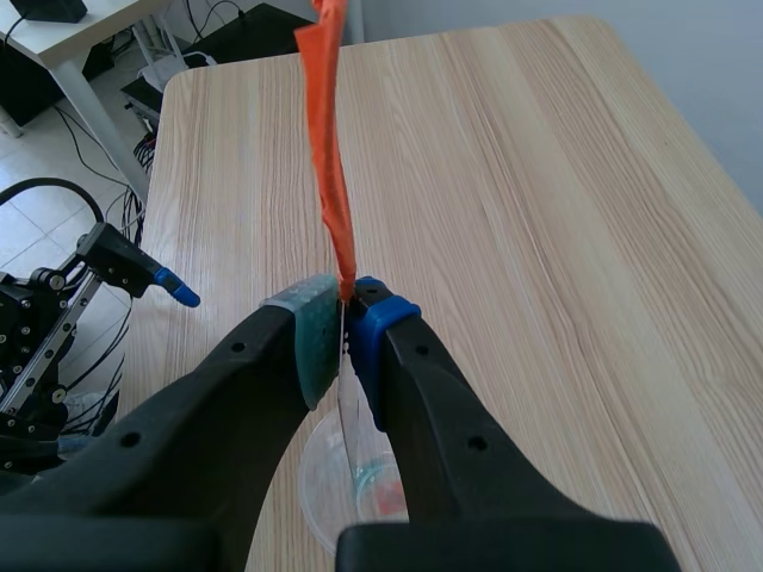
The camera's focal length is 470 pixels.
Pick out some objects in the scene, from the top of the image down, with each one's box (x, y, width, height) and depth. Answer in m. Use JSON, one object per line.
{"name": "white table", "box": [0, 0, 167, 201], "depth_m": 0.662}
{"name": "black box", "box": [122, 4, 190, 127], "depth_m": 1.097}

